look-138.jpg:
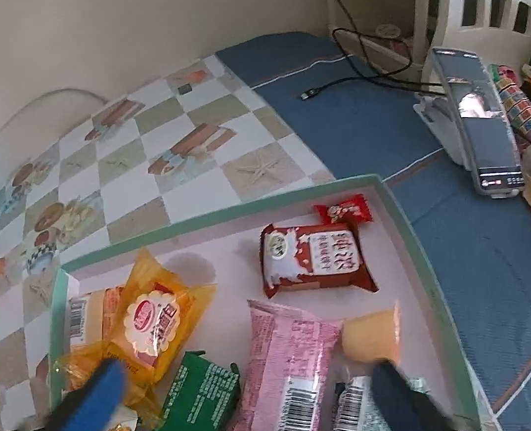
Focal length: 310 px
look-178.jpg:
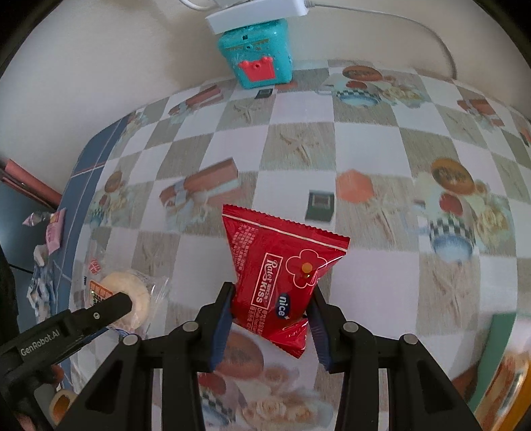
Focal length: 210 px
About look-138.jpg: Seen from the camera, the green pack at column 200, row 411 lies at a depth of 5.9 inches.
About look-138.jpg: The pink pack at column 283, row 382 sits 5.8 inches from the camera.
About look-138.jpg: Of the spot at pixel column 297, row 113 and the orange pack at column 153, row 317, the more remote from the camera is the spot at pixel column 297, row 113.
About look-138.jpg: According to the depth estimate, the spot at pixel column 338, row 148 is 11.8 inches from the camera.
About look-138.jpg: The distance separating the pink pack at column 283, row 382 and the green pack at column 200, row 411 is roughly 2.2 inches.
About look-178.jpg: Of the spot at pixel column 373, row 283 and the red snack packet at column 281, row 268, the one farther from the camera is the spot at pixel column 373, row 283.
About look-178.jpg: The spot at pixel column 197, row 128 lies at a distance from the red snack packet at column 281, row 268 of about 8.5 inches.
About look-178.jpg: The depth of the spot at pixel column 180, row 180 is 8.1 inches.
